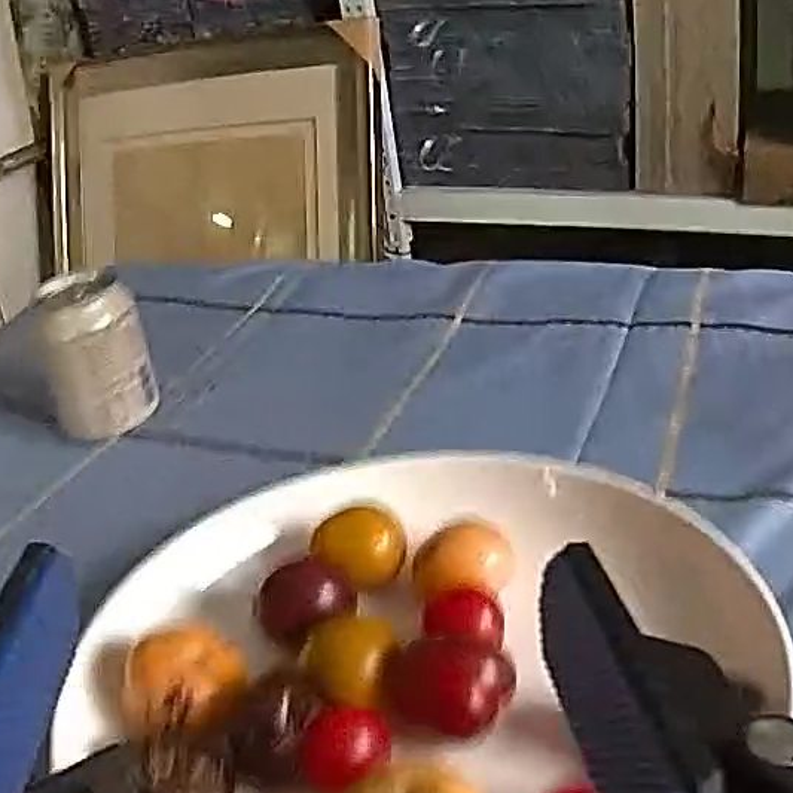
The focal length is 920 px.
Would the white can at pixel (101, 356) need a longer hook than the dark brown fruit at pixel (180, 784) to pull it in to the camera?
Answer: yes
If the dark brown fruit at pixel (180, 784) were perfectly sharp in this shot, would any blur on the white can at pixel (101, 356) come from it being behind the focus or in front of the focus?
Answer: behind the focus
